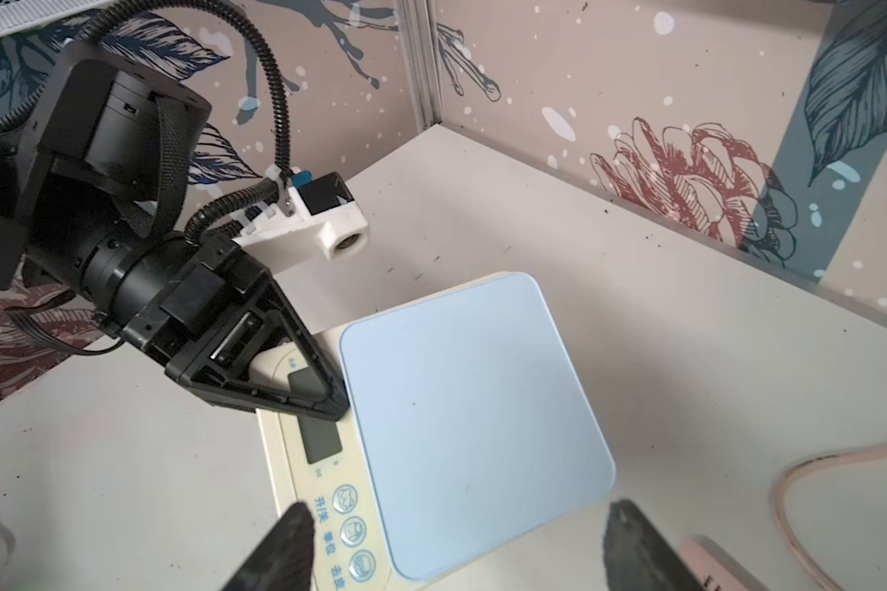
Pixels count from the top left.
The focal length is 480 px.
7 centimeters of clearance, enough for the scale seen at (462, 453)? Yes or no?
No.
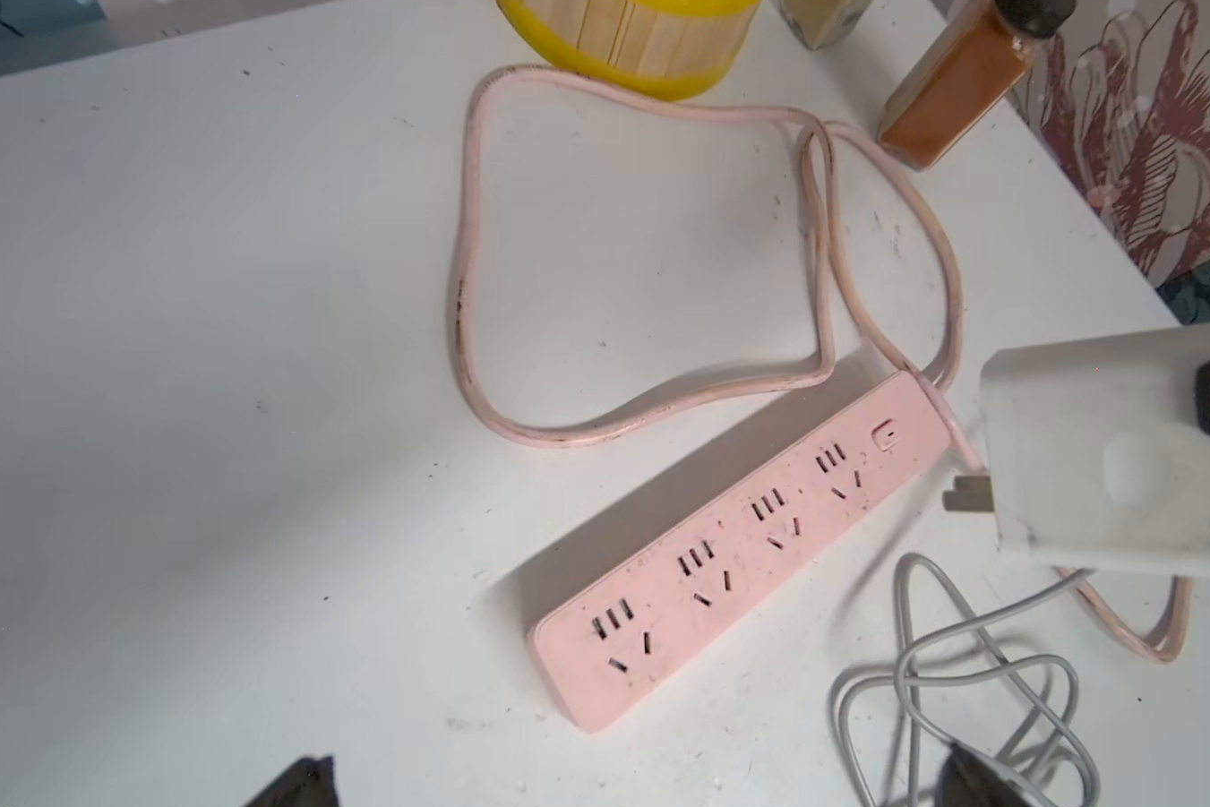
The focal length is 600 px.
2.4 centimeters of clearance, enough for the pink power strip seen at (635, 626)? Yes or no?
No.
